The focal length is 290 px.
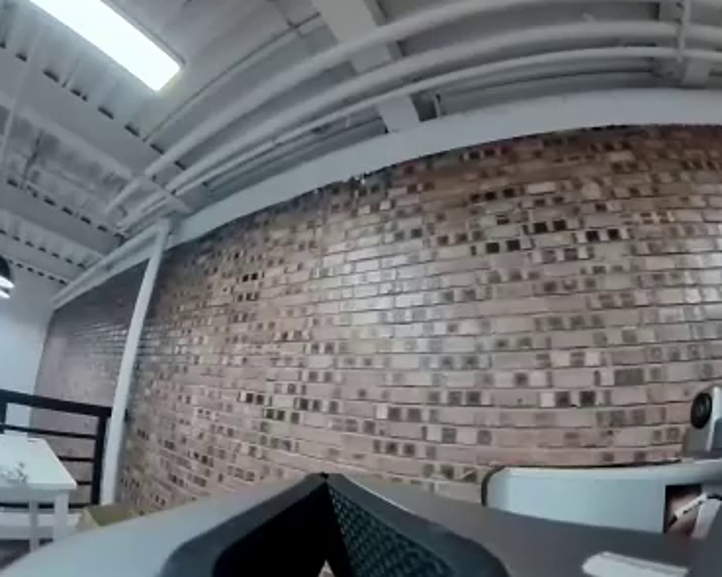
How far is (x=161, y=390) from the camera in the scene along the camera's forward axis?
5.279ft

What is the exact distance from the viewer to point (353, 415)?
41.05 inches

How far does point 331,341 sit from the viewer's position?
1.214 m

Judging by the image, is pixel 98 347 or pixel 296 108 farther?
pixel 98 347

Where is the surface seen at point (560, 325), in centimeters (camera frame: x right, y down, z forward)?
(65.2, 10.3, 88.3)

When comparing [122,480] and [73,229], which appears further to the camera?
[73,229]

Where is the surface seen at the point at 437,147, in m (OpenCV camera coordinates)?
(0.374, -0.684, 1.395)

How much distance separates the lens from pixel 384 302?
1.184m

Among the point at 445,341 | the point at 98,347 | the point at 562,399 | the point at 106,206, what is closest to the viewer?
the point at 562,399

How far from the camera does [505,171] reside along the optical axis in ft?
3.910

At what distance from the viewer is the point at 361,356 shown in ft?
3.706

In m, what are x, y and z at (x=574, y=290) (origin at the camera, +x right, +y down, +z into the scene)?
(0.715, -0.012, 0.905)

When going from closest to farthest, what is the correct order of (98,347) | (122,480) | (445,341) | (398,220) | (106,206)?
(445,341), (398,220), (122,480), (106,206), (98,347)

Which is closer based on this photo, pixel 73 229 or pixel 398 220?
pixel 398 220

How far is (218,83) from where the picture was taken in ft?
5.191

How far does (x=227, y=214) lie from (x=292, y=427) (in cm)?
156.9

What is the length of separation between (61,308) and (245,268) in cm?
533.3

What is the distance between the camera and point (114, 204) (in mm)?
1947

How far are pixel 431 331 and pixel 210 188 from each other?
238.3cm

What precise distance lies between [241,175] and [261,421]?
2.007 m

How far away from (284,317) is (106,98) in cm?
207.1

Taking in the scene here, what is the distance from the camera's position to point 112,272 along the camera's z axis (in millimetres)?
2821

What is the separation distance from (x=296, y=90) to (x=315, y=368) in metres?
1.666
